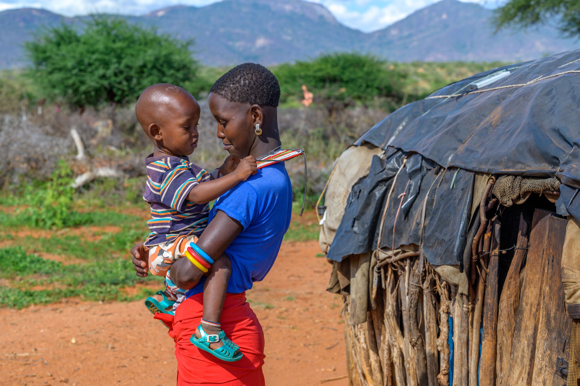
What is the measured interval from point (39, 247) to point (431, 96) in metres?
6.71

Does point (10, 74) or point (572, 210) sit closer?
point (572, 210)

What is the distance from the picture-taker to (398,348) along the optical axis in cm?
302

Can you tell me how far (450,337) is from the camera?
2.70 m

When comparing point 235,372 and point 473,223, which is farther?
point 473,223

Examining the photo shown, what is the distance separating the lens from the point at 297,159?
1156 centimetres

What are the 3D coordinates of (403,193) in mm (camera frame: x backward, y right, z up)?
(-2818, 724, -1)

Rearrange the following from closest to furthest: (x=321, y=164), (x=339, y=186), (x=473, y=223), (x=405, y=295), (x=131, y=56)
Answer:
1. (x=473, y=223)
2. (x=405, y=295)
3. (x=339, y=186)
4. (x=321, y=164)
5. (x=131, y=56)

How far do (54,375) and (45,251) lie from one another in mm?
3706

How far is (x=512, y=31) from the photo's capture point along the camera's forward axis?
15578 millimetres

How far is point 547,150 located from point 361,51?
20.2 metres

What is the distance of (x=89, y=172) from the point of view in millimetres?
10328

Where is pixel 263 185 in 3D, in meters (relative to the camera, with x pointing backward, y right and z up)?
(-1.63, -0.10, 0.03)

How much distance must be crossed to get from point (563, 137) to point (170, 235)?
175 cm

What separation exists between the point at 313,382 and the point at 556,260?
2.64 m

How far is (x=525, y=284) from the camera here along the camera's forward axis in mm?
2262

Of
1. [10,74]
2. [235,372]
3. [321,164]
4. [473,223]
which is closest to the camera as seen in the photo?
[235,372]

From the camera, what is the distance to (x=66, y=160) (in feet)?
34.3

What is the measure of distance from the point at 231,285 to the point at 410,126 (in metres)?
1.95

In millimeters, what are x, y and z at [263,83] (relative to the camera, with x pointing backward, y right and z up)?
(-1699, -103, 420)

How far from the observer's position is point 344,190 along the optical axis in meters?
3.43

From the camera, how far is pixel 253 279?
1.85m

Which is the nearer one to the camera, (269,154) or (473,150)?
(269,154)
